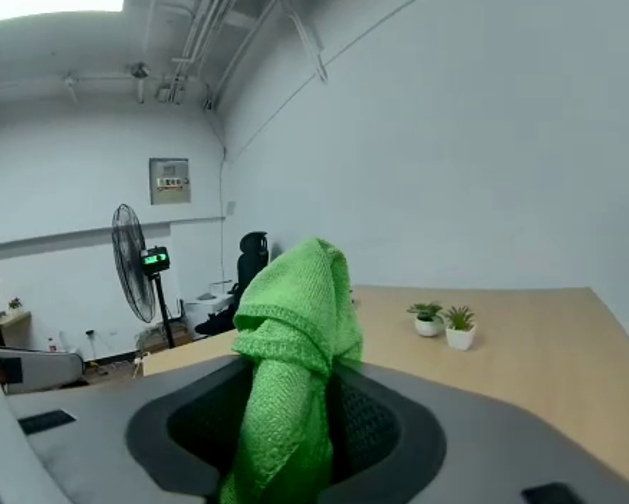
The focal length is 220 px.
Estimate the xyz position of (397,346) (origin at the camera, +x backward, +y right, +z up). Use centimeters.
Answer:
(-46.9, 19.2, -21.5)

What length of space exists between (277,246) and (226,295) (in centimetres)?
59.1

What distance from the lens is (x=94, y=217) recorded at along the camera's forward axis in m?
1.579

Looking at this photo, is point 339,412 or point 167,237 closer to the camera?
point 339,412

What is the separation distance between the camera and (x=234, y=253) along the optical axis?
7.722 feet

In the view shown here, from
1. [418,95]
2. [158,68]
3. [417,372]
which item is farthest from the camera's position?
[158,68]

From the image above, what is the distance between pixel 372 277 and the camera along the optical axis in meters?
1.172

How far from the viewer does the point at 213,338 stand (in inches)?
25.00

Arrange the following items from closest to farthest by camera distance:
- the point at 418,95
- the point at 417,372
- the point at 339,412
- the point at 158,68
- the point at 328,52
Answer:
the point at 339,412, the point at 417,372, the point at 418,95, the point at 328,52, the point at 158,68

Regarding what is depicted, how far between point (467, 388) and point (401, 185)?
882mm

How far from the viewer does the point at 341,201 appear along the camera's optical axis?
1.265m

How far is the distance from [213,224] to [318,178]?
1.609m

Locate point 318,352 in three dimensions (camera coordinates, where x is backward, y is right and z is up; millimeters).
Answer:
(-86, 2, -42)

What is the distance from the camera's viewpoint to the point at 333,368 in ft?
0.297

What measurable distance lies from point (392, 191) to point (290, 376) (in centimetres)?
107.3

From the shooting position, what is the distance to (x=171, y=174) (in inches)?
82.98

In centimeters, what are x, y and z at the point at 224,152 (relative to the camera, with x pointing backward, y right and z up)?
(-245.0, -110.1, 125.0)

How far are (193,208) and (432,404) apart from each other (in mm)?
2686

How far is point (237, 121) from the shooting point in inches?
81.94

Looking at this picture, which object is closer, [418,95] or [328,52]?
[418,95]

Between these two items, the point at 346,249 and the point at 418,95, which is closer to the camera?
the point at 418,95

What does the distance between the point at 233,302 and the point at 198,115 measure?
2386 millimetres

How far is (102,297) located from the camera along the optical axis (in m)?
1.664
